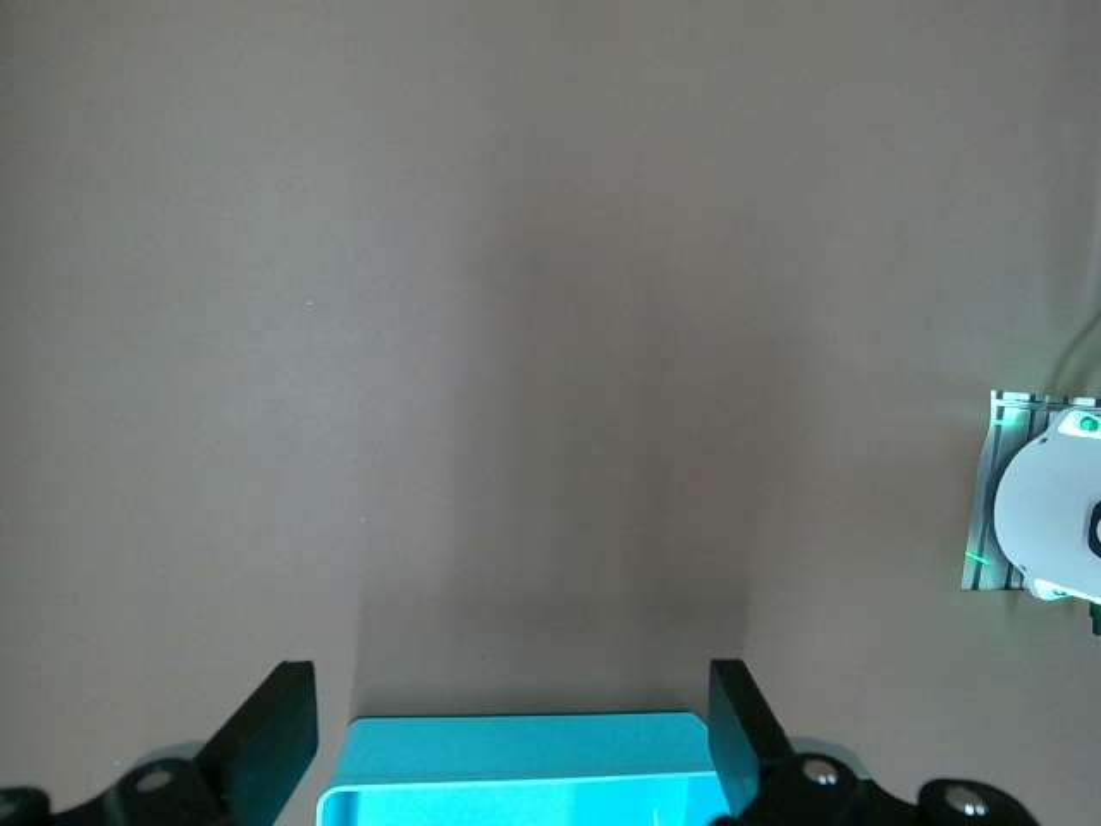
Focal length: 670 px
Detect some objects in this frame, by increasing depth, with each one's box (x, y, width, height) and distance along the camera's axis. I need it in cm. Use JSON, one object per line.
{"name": "blue plastic bin", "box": [317, 712, 411, 114], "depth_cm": 49.2}
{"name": "silver metal plate", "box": [962, 391, 139, 199], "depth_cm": 63.2}

